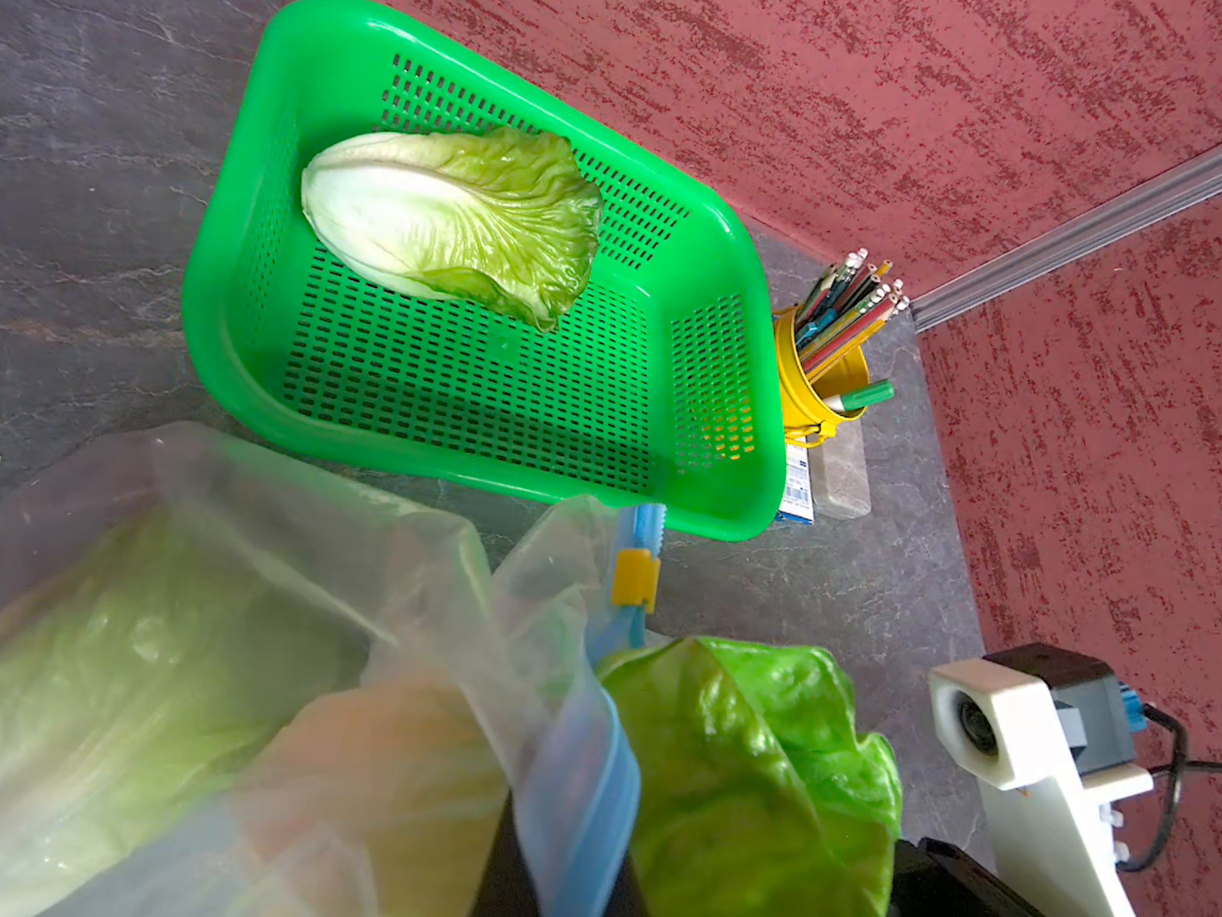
The width of the green basket near 629,409 is 37.2 centimeters.
In camera coordinates, the green basket near 629,409 has a depth of 48.5 centimeters.
